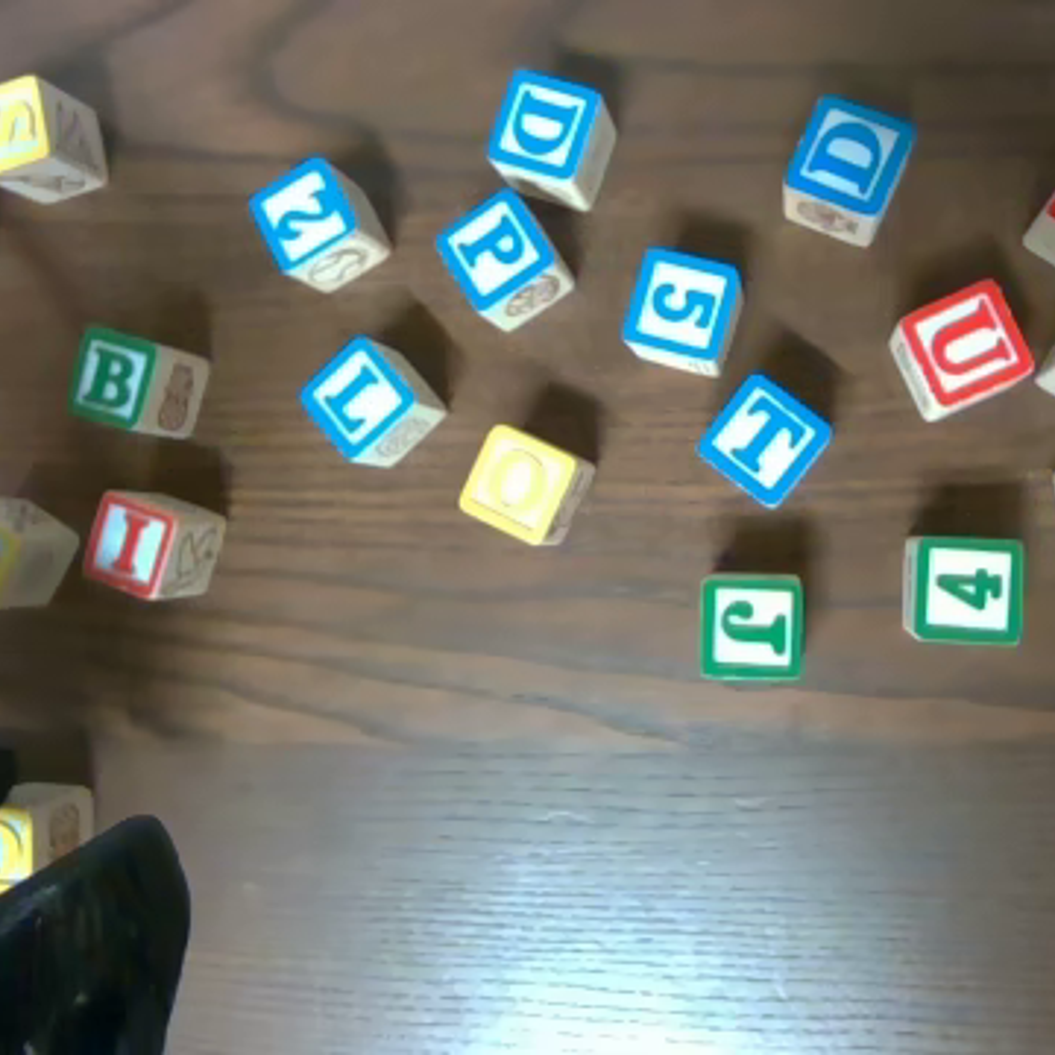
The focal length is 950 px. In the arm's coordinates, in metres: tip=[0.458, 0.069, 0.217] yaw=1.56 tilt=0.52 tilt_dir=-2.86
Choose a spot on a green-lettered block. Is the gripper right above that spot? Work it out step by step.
Green-lettered block: at (748, 602)
Spot straight below the gripper: (739, 682)
Gap right in the image ≈ 0.003 m
Gap up in the image ≈ 0.024 m
Image right, in the arm's axes = (cos(yaw), sin(yaw)) = (cos(1.56), sin(1.56)) = (0.011, 1.000)
Image up, in the arm's axes = (-sin(yaw), cos(yaw)) = (-1.000, 0.011)
Move = gap right × image right + gap up × image up = 0.003 × (0.011, 1.000) + 0.024 × (-1.000, 0.011) = (-0.024, 0.003) m
Goal = tip + move = (0.458, 0.069) + (-0.024, 0.003) = (0.434, 0.072) m
Distance to move = √((-0.024)² + 0.003²) = 0.024 m
Lined up (within 0.02 m)? 0.024 ≥ 0.02, so no
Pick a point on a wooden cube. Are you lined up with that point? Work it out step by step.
Wooden cube: at (39, 156)
Spot straight below the gripper: (739, 682)
Gap right in the image ≈ -0.240 m
Gap up in the image ≈ 0.174 m
Image right, in the arm's axes = (cos(yaw), sin(yaw)) = (cos(1.56), sin(1.56)) = (0.011, 1.000)
Image up, in the arm's axes = (-sin(yaw), cos(yaw)) = (-1.000, 0.011)
Move = gap right × image right + gap up × image up = -0.240 × (0.011, 1.000) + 0.174 × (-1.000, 0.011) = (-0.177, -0.238) m
Goal = tip + move = (0.458, 0.069) + (-0.177, -0.238) = (0.281, -0.169) m
Distance to move = √((-0.177)² + (-0.238)²) = 0.297 m
Lined up (within 0.02 m)? 0.297 ≥ 0.02, so no
